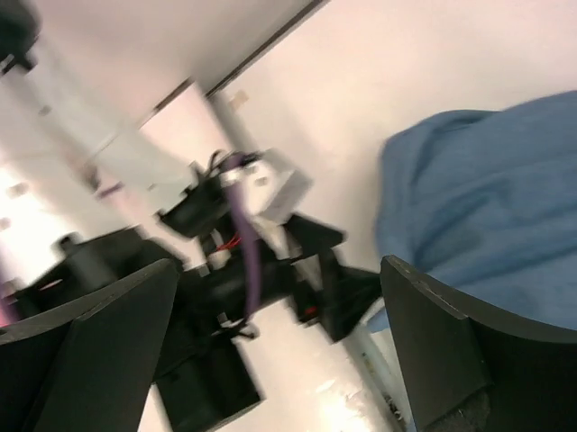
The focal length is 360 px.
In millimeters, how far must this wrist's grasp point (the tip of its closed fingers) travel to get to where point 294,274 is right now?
139

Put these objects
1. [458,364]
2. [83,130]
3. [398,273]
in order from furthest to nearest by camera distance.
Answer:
[83,130] > [398,273] > [458,364]

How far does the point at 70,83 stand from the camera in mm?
309

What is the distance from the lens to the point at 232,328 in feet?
0.88

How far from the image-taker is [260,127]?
1.946ft

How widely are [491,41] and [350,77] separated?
0.639 ft

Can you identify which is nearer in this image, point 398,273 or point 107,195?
point 398,273

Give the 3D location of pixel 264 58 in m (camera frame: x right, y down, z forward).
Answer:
(-0.046, -0.284, 0.631)

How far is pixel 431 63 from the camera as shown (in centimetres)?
50.1

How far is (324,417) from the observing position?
43.0cm

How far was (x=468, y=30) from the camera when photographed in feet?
1.61

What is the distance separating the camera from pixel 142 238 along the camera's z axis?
235mm

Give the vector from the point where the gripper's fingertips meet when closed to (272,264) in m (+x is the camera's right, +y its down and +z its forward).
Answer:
(-0.009, 0.017, 0.132)

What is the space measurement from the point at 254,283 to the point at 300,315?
5.6cm

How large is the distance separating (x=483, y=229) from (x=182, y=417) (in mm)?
256

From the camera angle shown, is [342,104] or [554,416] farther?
[342,104]

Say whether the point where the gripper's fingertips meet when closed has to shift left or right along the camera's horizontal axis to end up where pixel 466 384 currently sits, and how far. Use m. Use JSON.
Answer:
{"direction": "right", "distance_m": 0.044}

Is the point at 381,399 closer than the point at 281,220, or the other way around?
the point at 281,220

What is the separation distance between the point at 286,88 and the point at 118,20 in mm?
283

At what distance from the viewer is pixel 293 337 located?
471 millimetres

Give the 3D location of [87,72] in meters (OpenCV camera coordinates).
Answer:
(-0.341, -0.245, 0.591)

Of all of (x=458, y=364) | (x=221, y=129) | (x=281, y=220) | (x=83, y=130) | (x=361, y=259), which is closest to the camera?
(x=458, y=364)

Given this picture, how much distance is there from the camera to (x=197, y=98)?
2.178 feet

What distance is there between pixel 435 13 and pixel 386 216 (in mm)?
385

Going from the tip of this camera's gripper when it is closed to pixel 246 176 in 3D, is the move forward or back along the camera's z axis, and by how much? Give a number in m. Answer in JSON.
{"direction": "forward", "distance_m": 0.097}

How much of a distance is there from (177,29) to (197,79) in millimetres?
111

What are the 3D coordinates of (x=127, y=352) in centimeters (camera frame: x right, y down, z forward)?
(-4.8, 4.0, 10.4)
